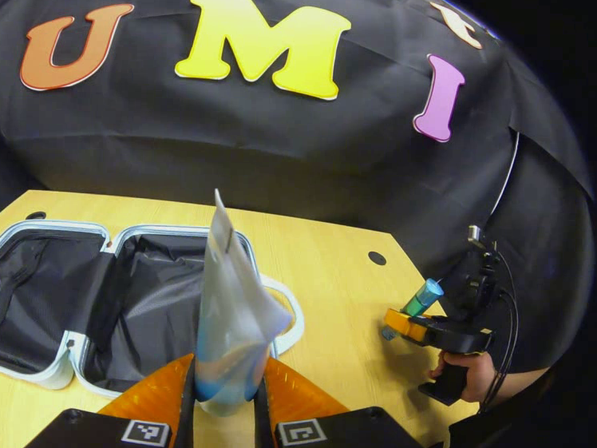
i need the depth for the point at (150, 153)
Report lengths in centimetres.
About 47.0 cm from the camera.
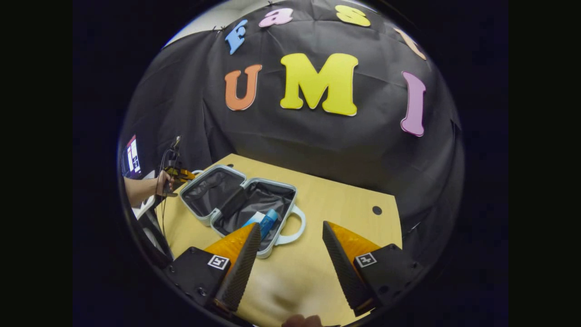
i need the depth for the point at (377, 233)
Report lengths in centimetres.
About 44.7 cm from the camera.
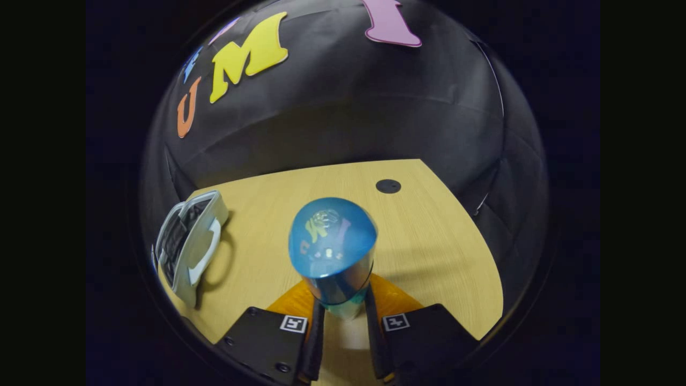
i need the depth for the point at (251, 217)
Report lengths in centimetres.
About 37.5 cm from the camera.
